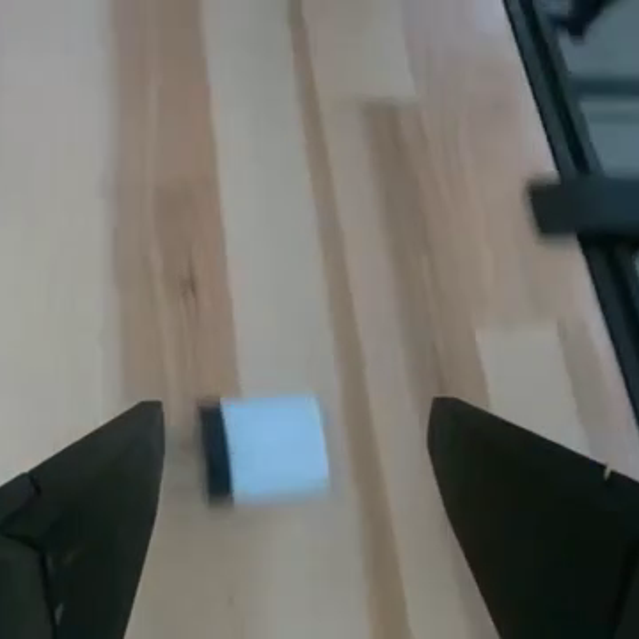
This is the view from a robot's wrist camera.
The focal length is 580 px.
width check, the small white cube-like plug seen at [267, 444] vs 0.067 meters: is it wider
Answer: No.
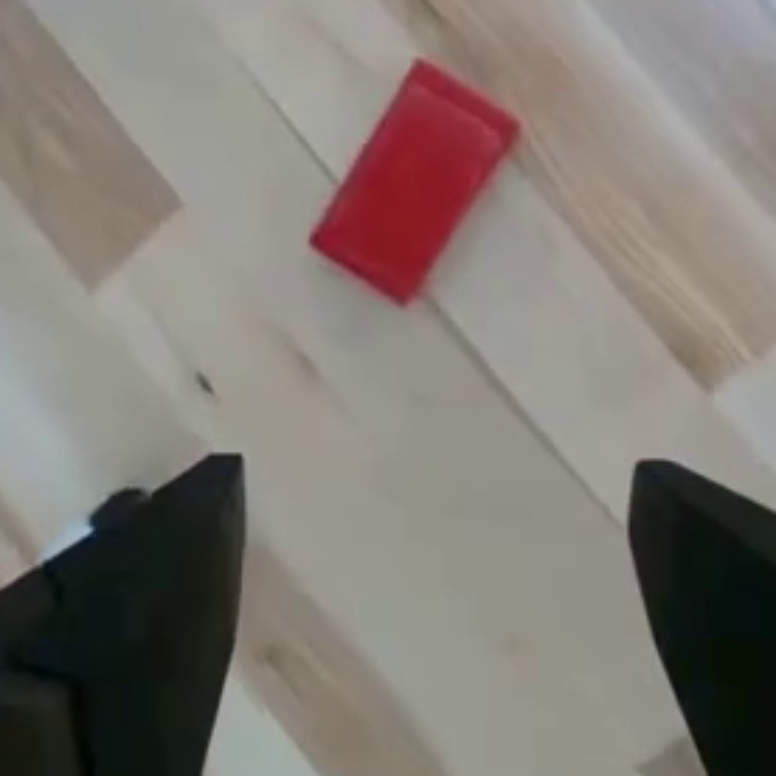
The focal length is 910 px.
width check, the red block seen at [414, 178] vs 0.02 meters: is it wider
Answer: Yes.
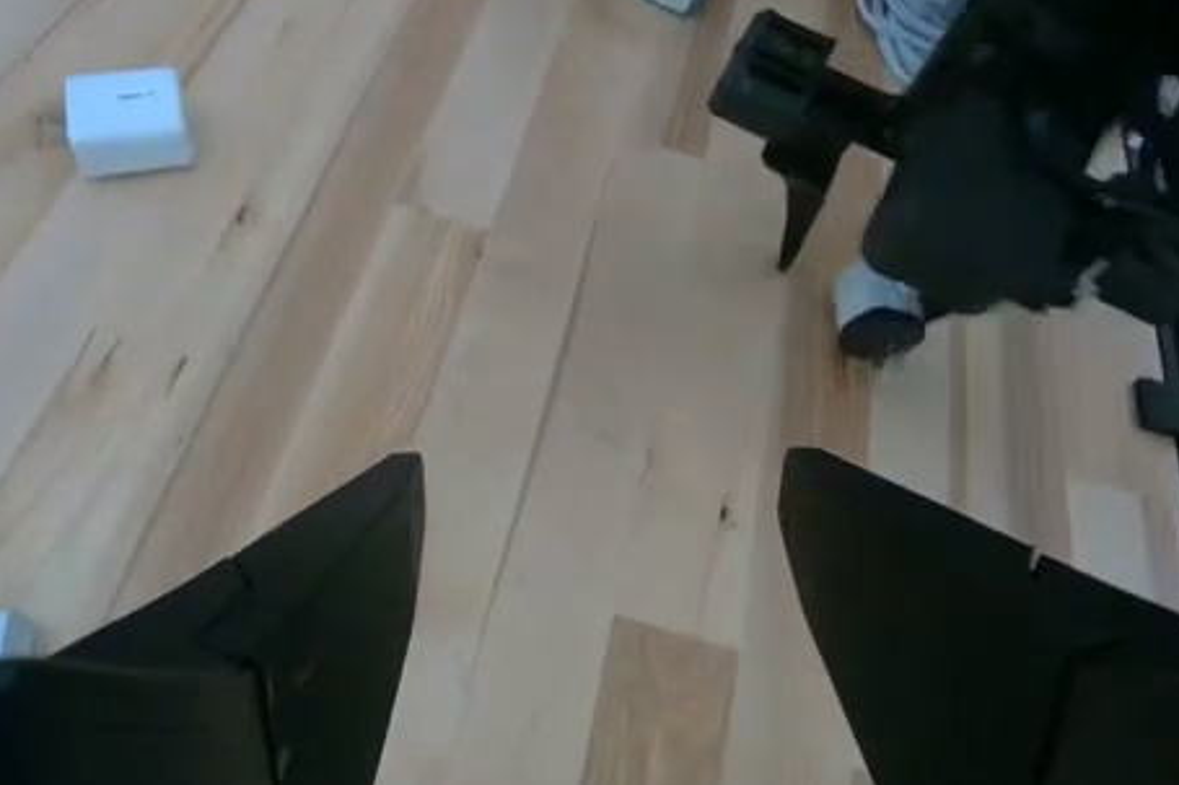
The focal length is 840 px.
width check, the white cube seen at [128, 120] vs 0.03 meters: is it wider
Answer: Yes.
